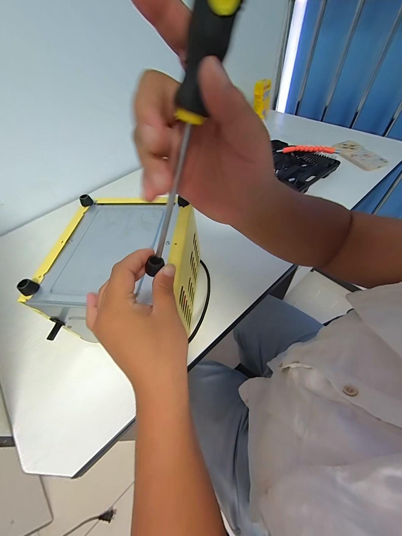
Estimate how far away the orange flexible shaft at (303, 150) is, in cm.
63.1
